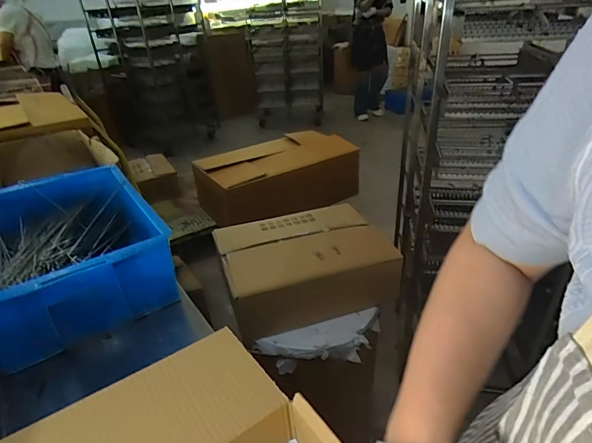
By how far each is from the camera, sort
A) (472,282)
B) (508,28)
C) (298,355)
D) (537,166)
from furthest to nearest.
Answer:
(508,28) → (298,355) → (472,282) → (537,166)

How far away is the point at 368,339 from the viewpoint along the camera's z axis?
86.4cm

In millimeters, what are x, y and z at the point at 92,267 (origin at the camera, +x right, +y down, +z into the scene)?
(-305, 69, 578)

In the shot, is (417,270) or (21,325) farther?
(417,270)

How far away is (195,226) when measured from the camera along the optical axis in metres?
2.017

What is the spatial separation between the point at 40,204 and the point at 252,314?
0.521m

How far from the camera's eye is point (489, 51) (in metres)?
1.258

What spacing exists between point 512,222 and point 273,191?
1.122 m

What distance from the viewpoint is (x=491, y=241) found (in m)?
0.328

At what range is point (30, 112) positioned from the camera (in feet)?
4.191

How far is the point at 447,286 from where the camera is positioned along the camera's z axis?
0.342 m

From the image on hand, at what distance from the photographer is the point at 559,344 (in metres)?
0.187

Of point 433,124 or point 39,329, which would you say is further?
point 433,124

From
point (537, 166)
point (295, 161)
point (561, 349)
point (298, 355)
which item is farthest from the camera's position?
point (295, 161)

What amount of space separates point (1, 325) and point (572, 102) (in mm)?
695

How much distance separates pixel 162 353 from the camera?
64.7 cm

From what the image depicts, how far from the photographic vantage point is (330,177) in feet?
4.816

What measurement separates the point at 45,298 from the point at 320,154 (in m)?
1.081

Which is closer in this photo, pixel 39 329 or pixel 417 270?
pixel 39 329

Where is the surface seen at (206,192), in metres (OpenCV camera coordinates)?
(-0.323, -0.104, 1.396)

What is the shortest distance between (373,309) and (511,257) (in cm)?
62.4

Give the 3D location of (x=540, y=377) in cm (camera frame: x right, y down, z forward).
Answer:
(13.1, 8.3, 20.6)

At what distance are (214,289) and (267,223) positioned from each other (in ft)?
3.624
